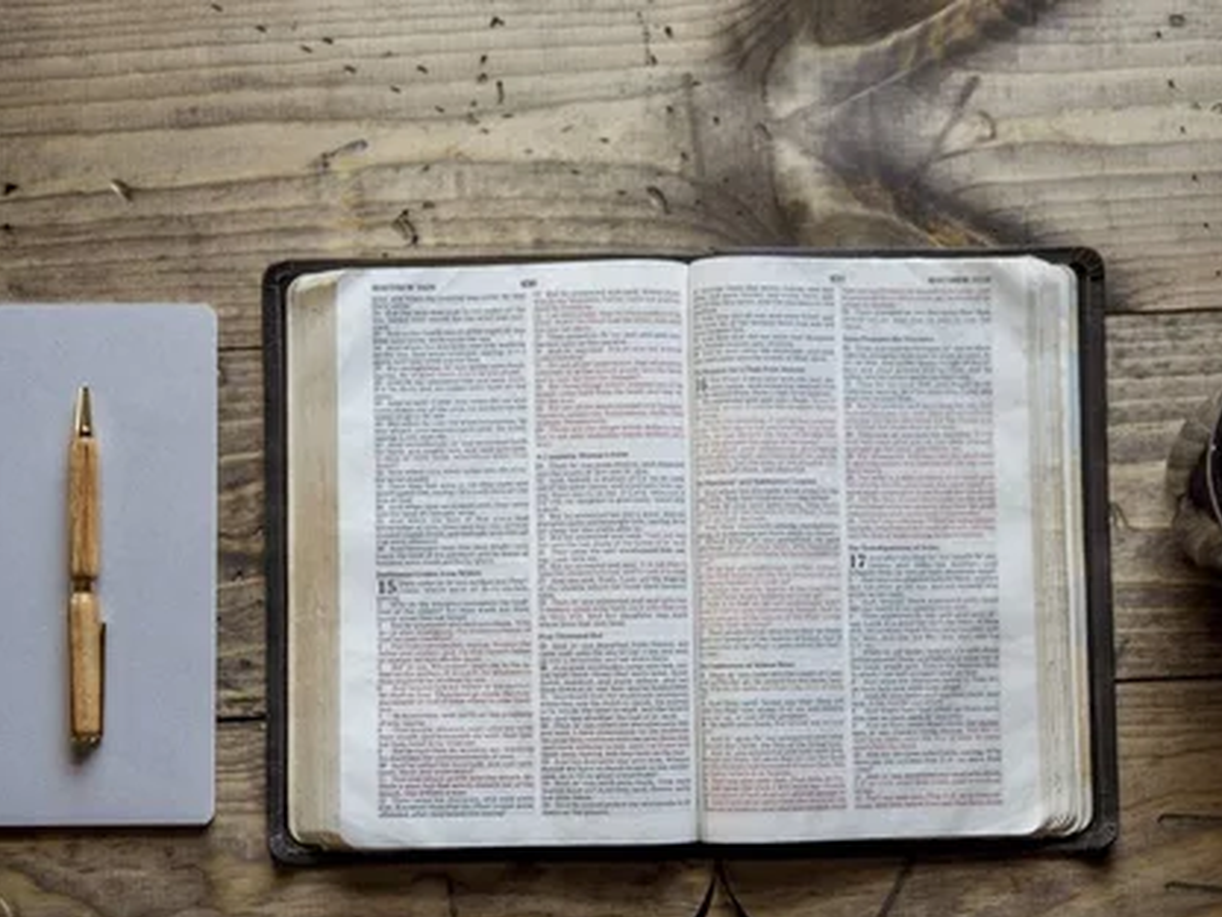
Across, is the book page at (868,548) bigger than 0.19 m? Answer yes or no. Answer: No.
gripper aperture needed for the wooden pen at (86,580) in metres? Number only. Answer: 0.011
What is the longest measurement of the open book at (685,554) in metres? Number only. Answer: 0.326
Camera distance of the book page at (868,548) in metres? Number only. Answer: 0.858
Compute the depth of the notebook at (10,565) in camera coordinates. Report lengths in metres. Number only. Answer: 0.860
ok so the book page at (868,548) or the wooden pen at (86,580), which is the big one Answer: book page
